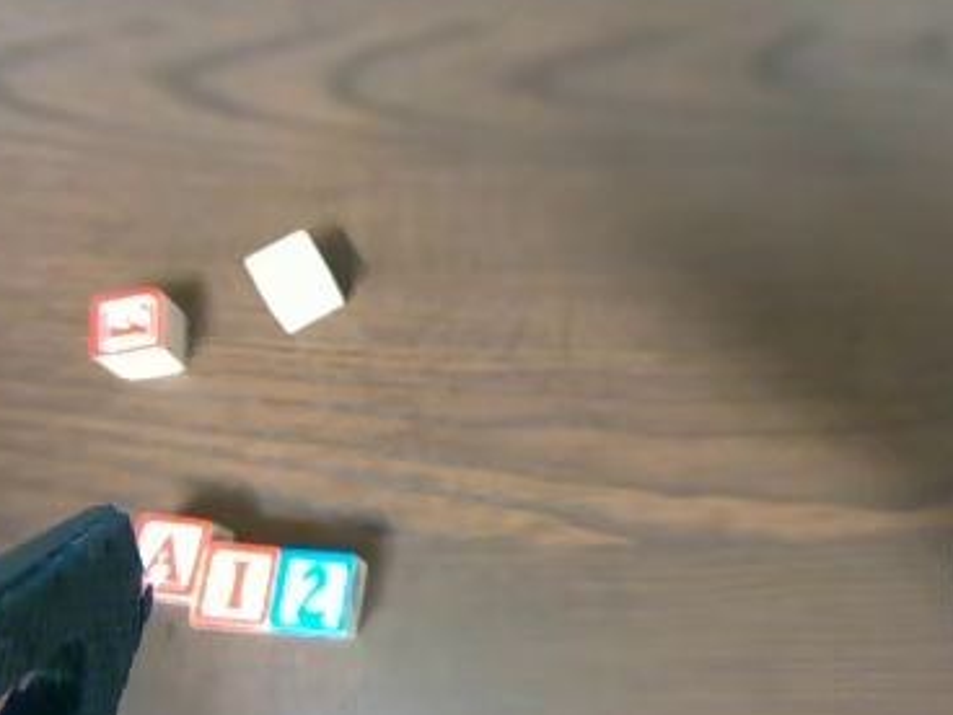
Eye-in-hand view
> Working up from the photo's lower edge, would the red-marked cube located at <236, 597> be met later than the block located at <138, 325>?
No.
> Before grasping, the arm should get the red-marked cube located at <236, 597> into the image centre. Should the camera yaw right or left?
Left.
